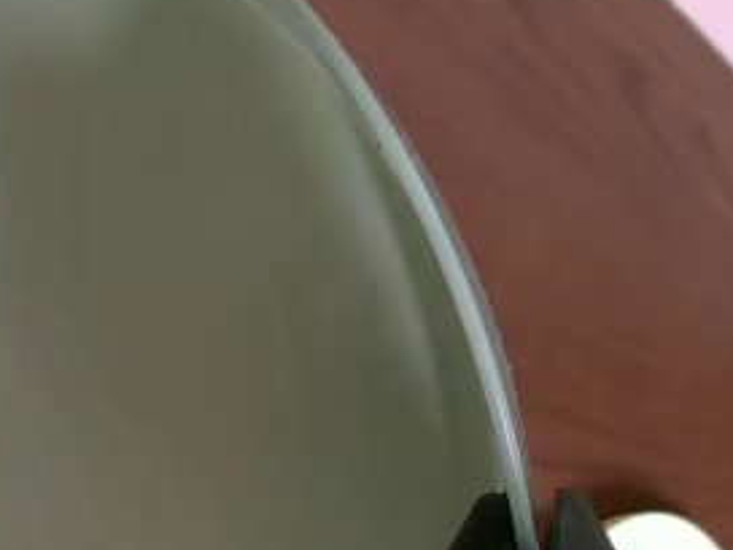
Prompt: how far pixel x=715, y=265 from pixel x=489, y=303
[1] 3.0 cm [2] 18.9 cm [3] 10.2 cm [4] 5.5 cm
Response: [2] 18.9 cm

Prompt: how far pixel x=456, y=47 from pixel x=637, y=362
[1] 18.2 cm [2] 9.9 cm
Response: [1] 18.2 cm

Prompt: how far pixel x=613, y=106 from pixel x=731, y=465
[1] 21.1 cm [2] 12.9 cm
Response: [1] 21.1 cm

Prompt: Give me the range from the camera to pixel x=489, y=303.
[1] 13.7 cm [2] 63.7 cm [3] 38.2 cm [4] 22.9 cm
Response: [3] 38.2 cm

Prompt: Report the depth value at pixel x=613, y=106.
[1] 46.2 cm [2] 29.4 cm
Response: [1] 46.2 cm

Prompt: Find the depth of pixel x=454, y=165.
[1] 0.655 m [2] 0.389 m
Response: [2] 0.389 m

